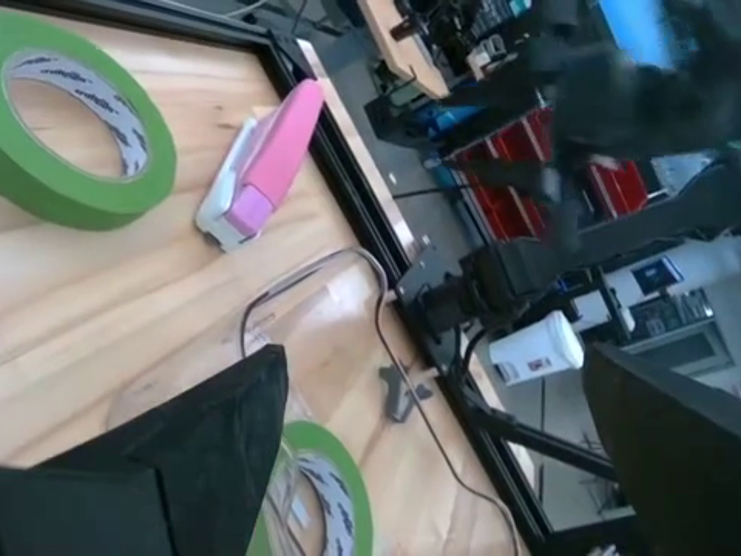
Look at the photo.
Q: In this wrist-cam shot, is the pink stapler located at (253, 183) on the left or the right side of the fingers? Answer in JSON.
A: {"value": "left"}
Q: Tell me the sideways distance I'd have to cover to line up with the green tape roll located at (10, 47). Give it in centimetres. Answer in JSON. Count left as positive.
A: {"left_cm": 21.3}
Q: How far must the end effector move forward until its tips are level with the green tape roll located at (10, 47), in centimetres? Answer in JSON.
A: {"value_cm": 18.7}
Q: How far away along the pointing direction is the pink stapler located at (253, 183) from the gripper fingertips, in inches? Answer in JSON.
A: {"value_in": 10.5}
